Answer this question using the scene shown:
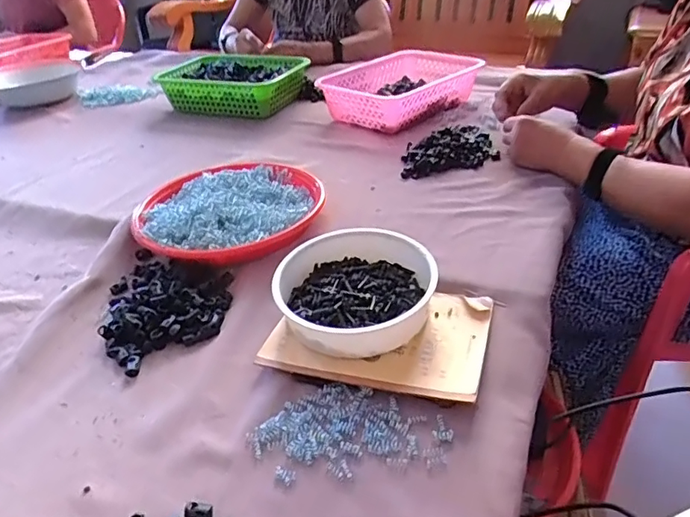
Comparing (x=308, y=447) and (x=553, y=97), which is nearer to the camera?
(x=308, y=447)

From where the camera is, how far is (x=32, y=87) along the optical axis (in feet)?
4.18

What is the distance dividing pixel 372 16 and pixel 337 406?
4.211ft

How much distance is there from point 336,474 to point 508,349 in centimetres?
20.6

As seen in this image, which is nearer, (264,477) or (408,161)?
(264,477)

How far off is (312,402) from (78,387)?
0.23 metres

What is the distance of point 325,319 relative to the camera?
0.52 metres

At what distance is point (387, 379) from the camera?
1.548ft

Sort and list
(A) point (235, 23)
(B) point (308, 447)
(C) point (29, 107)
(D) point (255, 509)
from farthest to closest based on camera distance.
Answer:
1. (A) point (235, 23)
2. (C) point (29, 107)
3. (B) point (308, 447)
4. (D) point (255, 509)

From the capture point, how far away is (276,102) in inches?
41.67

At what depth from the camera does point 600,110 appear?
3.495 ft

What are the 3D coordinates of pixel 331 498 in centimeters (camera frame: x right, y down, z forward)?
(-1.0, 18.1, 39.6)

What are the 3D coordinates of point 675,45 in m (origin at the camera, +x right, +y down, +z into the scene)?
(0.549, -0.353, 0.873)

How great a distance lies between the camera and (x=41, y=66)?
4.305 ft

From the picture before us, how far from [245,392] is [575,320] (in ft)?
1.72

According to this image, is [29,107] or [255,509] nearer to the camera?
[255,509]

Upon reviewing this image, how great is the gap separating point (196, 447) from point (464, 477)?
21.9 cm

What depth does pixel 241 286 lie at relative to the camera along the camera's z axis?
60.9 cm

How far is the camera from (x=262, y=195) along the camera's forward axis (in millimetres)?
729

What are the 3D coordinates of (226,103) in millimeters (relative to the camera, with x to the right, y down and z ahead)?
(-241, -315, 1068)

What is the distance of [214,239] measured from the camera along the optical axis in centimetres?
64.1

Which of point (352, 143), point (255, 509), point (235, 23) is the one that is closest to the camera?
point (255, 509)

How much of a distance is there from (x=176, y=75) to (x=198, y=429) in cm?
88.4
